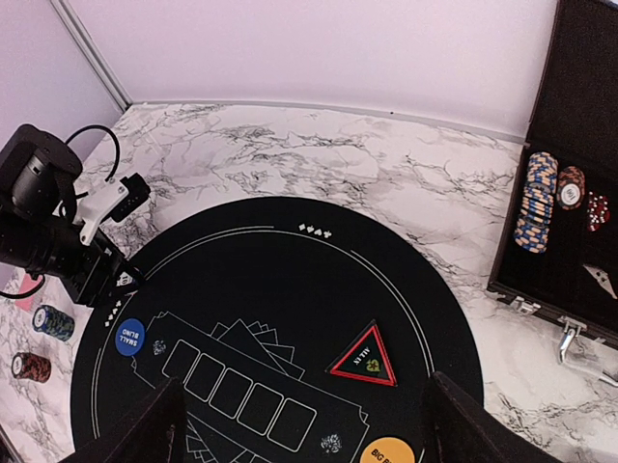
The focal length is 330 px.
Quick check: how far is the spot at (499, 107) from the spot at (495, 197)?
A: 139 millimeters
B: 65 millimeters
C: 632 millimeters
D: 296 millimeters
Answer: A
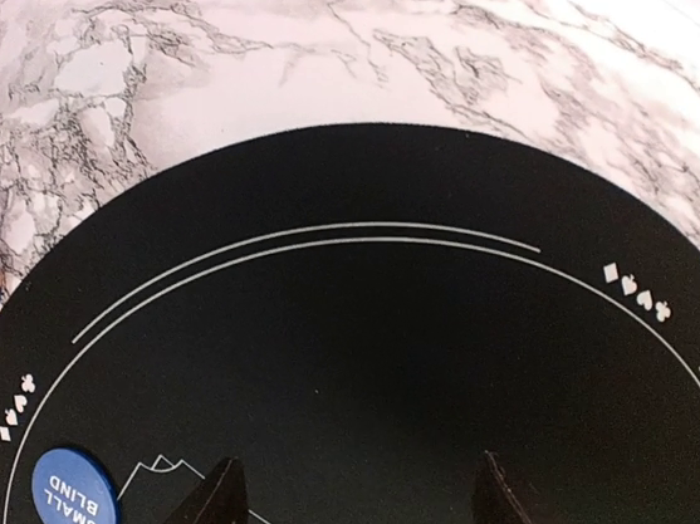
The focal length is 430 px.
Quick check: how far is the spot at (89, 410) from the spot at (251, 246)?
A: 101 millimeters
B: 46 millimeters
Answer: A
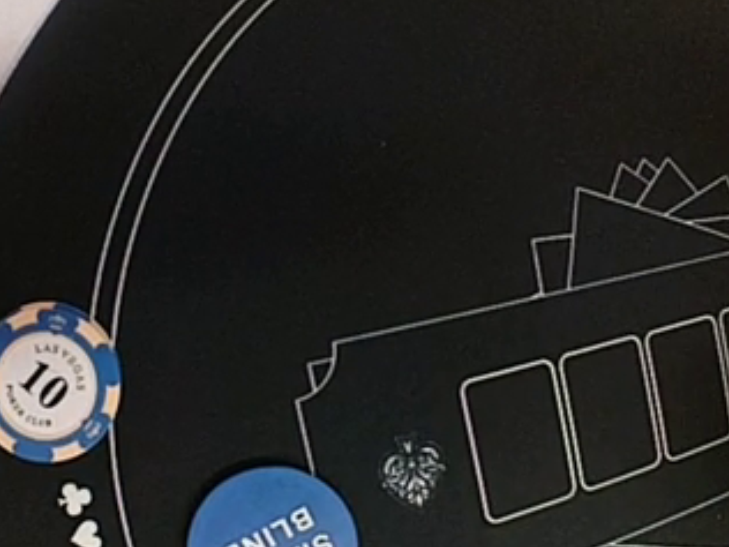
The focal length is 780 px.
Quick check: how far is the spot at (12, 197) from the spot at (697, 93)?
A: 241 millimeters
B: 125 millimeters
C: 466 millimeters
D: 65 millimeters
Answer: A
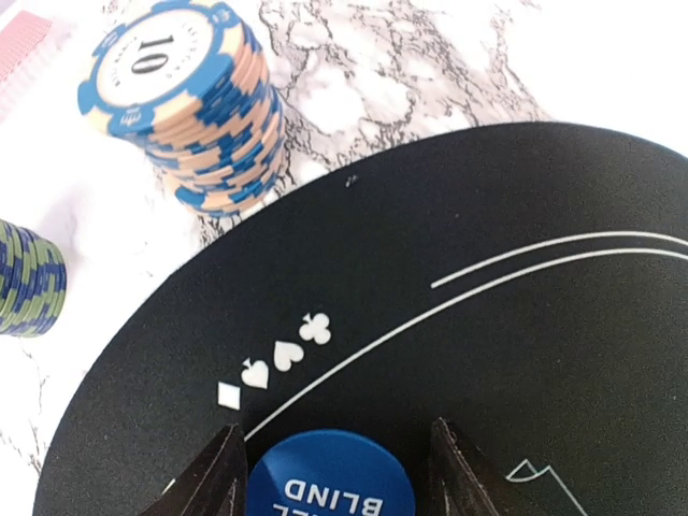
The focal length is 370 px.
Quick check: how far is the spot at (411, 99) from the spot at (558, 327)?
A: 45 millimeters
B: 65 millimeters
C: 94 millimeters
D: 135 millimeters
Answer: C
